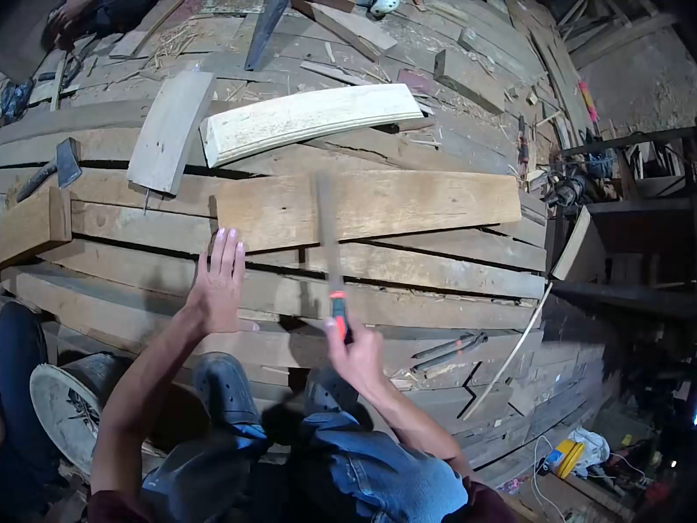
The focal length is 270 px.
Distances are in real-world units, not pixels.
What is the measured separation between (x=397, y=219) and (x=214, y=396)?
1.539ft

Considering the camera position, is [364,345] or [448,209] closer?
[364,345]

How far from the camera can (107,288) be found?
1.244 feet

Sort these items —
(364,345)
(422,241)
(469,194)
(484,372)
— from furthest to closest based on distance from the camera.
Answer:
(484,372) → (422,241) → (469,194) → (364,345)

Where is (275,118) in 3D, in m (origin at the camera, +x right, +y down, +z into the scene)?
(-0.132, -0.263, 0.430)

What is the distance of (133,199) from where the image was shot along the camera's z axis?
14.84 inches

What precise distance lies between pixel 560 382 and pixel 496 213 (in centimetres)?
128.5

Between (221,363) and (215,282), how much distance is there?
161mm

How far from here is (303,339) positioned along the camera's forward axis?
50.6 cm

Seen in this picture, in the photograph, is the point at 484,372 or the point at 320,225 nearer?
the point at 320,225

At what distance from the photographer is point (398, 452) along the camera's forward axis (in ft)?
0.864

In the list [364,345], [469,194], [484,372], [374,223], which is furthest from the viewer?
[484,372]

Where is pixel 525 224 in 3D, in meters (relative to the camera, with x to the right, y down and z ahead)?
(0.545, -0.112, 0.686)

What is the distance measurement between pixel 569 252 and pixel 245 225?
1.012 metres

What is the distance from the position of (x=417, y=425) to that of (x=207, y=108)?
26.21 inches

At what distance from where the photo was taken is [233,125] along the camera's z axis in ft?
1.325

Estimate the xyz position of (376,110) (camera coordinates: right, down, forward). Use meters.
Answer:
(0.061, -0.314, 0.495)

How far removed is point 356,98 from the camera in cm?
48.3

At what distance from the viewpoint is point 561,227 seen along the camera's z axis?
0.819 metres

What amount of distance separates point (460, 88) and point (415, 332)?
0.771 meters

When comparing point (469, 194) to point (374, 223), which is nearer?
point (374, 223)

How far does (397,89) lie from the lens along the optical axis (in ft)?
1.707

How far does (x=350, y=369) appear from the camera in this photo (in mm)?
349
